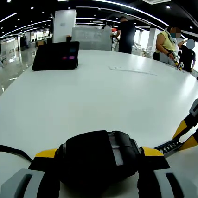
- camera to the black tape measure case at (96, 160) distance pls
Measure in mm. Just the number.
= 62
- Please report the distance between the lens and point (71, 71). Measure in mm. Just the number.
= 403
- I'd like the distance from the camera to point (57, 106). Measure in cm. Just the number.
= 21.9
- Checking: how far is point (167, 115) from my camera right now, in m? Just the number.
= 0.227
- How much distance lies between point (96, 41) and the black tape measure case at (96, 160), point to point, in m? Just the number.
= 1.181
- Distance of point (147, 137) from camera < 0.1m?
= No
